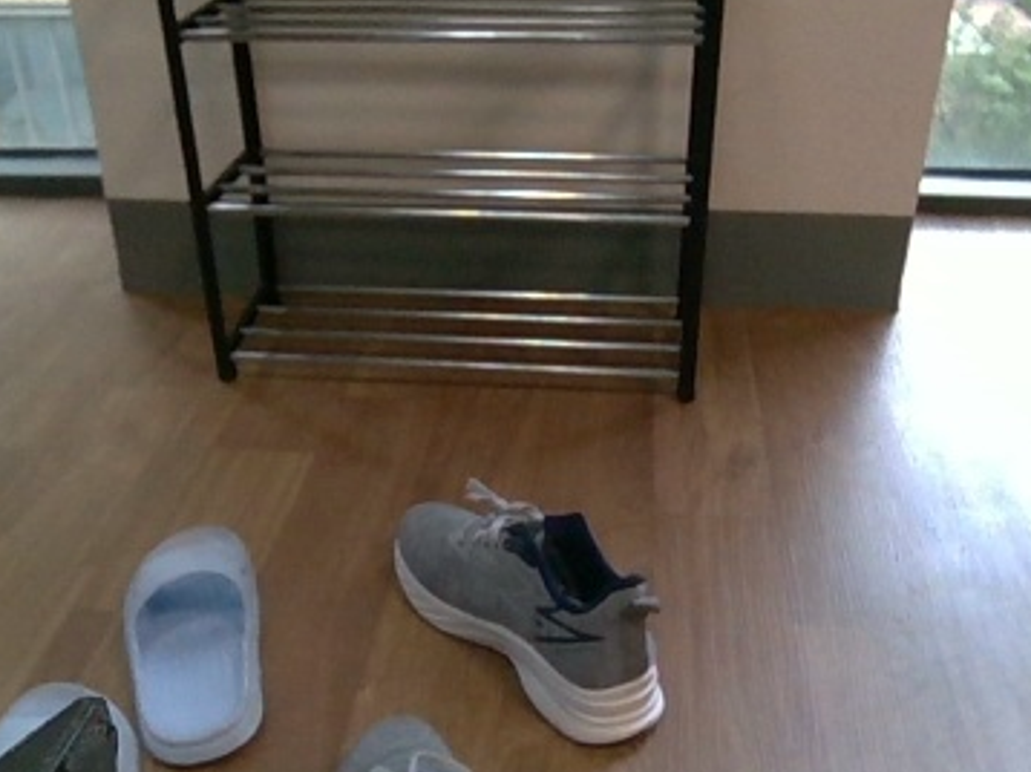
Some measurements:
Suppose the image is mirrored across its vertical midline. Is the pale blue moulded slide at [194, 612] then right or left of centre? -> right
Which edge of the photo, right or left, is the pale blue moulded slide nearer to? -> left
